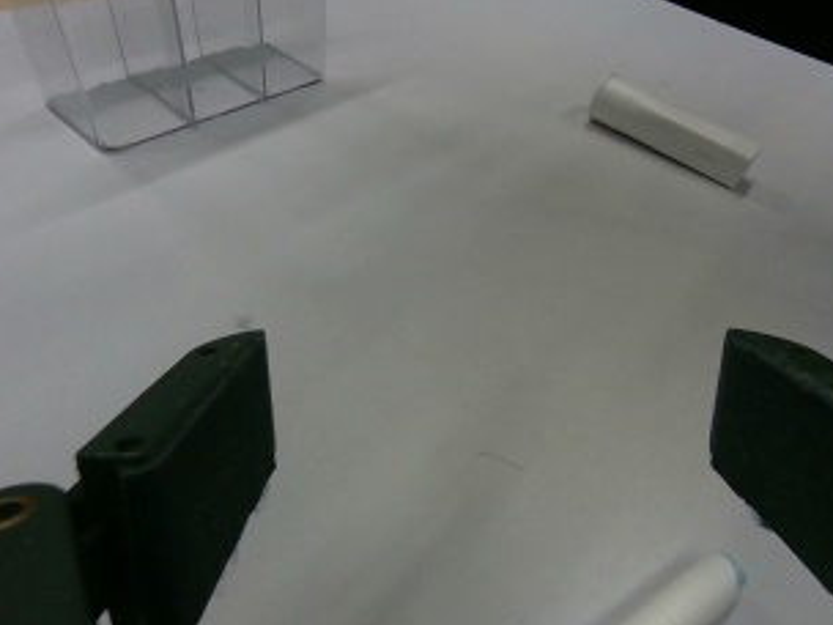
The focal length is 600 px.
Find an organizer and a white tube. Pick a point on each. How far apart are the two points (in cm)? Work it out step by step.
Organizer: at (154, 61), depth: about 24.8 cm
White tube: at (626, 108), depth: about 31.7 cm
Offset in the image plane: about 22.0 cm
Depth offset = 31.7 - 24.8 = 6.9 cm
Straight-line distance = sqrt(offset in the image plane^2 + depth offset^2) = sqrt(22.0^2 + 6.9^2) = 23.1 cm
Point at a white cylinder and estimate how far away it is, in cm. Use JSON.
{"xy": [694, 601], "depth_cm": 14.7}
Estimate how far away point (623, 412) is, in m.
0.20
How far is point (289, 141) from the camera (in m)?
0.28
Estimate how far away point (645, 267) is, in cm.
25.4
